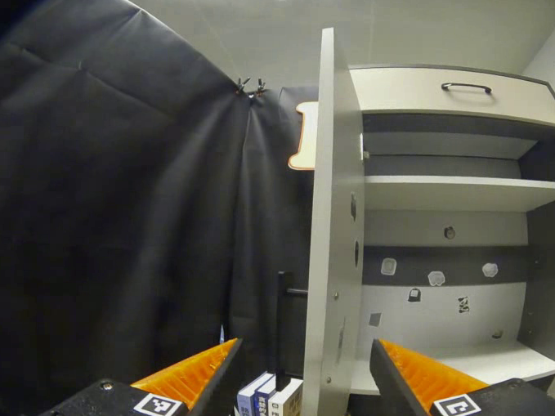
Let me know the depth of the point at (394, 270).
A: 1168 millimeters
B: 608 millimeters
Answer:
B
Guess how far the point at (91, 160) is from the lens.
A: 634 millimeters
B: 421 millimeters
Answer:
B
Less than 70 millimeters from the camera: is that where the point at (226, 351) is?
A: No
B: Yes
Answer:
A
